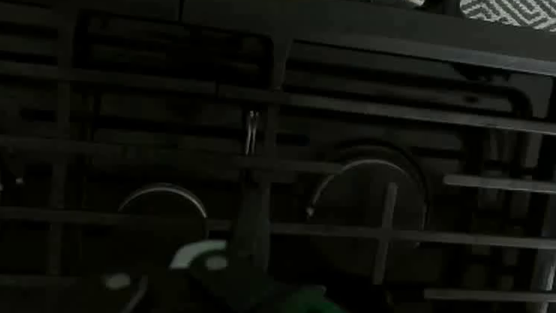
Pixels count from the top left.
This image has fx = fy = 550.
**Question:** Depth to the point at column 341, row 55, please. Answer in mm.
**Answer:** around 448 mm

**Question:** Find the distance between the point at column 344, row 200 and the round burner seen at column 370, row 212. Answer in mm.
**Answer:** around 26 mm

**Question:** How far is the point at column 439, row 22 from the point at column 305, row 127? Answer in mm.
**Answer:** around 144 mm

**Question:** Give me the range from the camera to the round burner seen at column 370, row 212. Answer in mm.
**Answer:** around 488 mm

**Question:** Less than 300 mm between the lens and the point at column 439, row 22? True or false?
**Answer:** false

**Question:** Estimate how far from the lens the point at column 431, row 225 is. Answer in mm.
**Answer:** around 516 mm

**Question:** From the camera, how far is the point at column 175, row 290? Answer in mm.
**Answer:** around 116 mm

